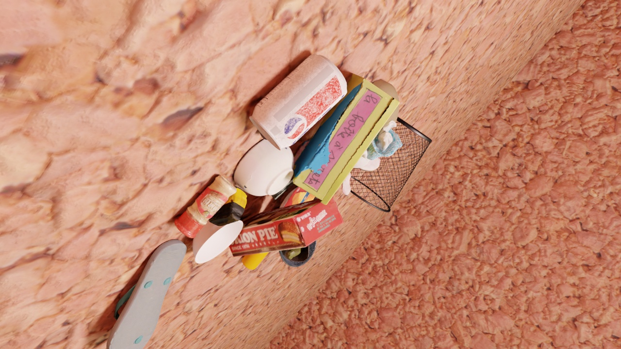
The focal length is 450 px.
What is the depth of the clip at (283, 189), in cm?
95.3
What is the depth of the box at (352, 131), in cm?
80.4
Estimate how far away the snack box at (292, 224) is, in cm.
87.6
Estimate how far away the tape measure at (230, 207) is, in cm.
75.3
